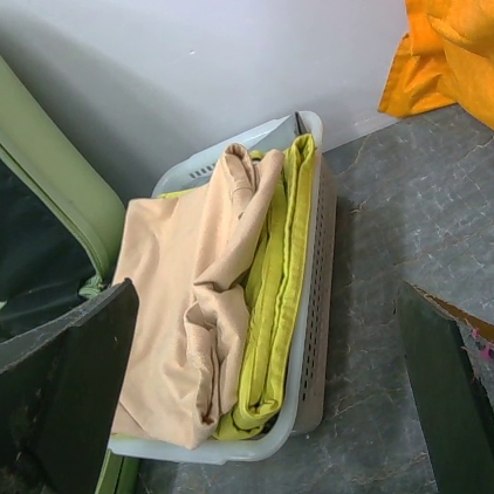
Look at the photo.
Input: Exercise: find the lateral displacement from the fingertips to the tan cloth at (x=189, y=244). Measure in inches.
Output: 3.3 inches to the left.
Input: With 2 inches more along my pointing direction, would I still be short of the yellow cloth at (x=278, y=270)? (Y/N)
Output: Y.
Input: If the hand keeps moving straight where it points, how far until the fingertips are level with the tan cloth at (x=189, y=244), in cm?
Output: 21.9 centimetres.
